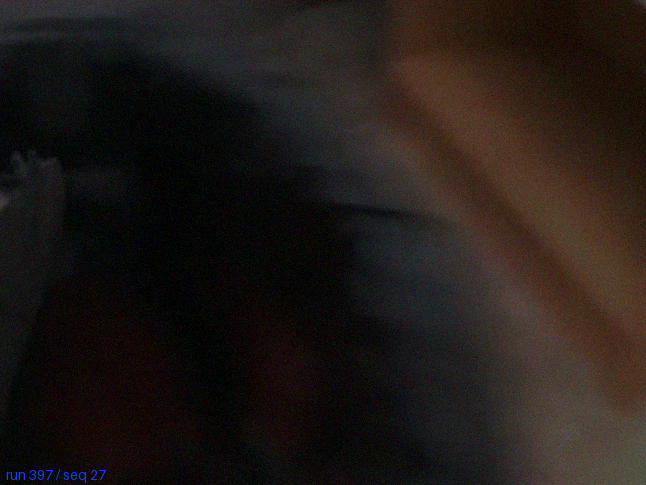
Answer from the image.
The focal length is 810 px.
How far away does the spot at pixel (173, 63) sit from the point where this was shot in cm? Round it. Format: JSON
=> {"value_cm": 29}
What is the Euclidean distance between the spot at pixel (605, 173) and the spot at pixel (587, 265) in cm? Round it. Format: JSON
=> {"value_cm": 13}
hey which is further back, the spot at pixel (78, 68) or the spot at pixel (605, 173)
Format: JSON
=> {"value": "spot at pixel (605, 173)"}
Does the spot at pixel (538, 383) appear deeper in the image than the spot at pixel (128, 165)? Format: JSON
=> {"value": true}
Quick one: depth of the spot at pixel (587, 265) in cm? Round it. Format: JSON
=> {"value_cm": 76}
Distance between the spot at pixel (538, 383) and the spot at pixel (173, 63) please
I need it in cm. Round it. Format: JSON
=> {"value_cm": 54}
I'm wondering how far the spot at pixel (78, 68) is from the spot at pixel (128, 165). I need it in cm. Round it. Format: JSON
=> {"value_cm": 4}
